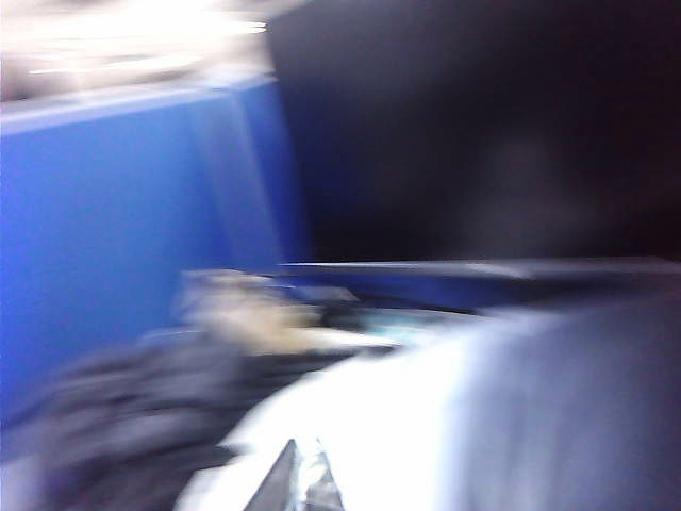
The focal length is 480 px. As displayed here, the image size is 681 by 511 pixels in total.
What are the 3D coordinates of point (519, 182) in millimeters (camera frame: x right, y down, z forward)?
(179, -74, 501)

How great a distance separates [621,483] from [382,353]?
1.262ft

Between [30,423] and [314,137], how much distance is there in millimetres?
482

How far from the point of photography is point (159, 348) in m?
0.605

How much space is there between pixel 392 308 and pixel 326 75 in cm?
35.5

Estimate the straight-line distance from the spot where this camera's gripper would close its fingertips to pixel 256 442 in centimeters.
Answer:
42.0

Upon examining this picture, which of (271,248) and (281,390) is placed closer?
(281,390)

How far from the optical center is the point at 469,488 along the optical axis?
315 mm

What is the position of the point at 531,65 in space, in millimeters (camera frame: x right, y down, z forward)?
(172, -175, 452)

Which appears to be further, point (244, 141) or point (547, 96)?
point (244, 141)

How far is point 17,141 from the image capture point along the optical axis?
2.037 ft

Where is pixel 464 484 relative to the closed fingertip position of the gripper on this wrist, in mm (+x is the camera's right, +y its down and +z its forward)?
(86, 114, 223)

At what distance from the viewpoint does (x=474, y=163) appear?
20.58 inches

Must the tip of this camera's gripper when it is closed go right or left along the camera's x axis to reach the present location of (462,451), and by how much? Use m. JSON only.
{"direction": "right", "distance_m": 0.091}

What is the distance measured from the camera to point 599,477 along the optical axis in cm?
27.8

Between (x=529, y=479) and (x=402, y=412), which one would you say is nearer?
(x=529, y=479)

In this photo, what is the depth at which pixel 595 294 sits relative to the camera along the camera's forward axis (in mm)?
499

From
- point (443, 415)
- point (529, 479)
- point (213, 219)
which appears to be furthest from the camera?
point (213, 219)

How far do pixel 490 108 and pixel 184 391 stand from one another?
436 mm

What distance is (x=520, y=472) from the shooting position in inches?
12.09

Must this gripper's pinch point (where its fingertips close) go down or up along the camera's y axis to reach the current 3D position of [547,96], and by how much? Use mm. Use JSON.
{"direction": "up", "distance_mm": 184}

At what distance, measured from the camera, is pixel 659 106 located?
0.405 metres

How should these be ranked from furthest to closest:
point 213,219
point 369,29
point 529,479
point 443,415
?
1. point 213,219
2. point 369,29
3. point 443,415
4. point 529,479

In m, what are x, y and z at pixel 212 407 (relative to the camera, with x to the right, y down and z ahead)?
(-0.143, 0.163, 0.517)

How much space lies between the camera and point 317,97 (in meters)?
0.615

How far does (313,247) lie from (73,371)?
345 mm

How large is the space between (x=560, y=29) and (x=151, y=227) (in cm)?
63.5
